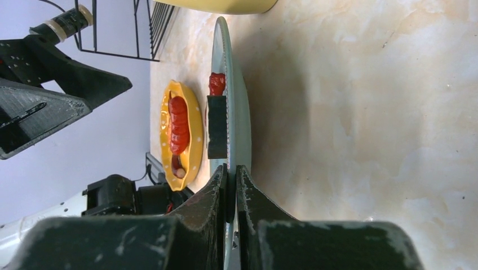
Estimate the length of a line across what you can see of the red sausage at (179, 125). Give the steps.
Real span ≈ 9.4 cm
Edges: (178, 96), (180, 154)
Apparent span = √((180 − 178)² + (154 − 96)²) = 58 px
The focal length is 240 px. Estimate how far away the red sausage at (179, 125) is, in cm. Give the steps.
Depth = focal length × real span / apparent span = 240 × 9.4 / 58 = 38.9 cm
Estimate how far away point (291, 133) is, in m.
0.207
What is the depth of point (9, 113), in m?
0.203
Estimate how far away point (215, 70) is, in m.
0.279
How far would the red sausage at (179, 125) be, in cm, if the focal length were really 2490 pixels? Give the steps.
Depth = focal length × real span / apparent span = 2490 × 9.4 / 58 = 403.6 cm
